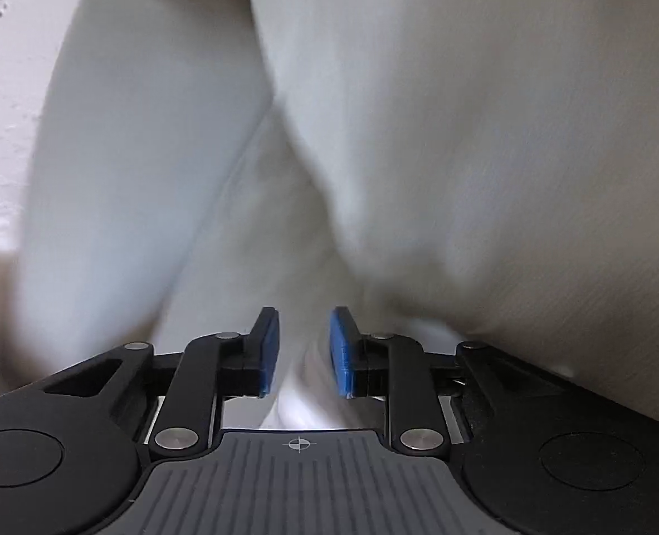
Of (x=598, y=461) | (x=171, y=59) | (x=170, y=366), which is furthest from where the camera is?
(x=171, y=59)

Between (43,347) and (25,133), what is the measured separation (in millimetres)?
362

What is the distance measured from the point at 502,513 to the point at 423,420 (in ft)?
0.074

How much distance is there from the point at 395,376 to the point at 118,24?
0.364 metres

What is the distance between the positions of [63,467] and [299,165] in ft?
0.868

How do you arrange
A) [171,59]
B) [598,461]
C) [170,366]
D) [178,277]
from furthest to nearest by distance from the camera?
1. [178,277]
2. [171,59]
3. [170,366]
4. [598,461]

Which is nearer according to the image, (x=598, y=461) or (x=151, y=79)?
(x=598, y=461)

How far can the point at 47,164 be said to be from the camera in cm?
36.2

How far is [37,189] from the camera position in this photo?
0.382m

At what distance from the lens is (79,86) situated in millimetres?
311

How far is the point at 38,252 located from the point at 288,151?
0.373m

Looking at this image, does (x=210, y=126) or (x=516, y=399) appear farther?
(x=210, y=126)

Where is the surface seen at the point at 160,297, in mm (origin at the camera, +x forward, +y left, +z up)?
(450, 193, -36)

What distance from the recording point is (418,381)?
0.077m

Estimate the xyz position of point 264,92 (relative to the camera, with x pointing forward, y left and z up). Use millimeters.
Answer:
(307, 51, 140)

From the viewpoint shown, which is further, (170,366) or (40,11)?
(40,11)

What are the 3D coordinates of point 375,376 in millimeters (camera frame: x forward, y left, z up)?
(90, -10, -24)

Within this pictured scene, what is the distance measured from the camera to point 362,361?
93 mm

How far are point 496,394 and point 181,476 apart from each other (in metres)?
0.055

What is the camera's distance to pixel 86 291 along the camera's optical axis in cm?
46.3

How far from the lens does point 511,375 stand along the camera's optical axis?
0.079 meters

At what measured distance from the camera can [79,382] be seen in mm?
68

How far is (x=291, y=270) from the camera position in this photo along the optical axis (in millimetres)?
260
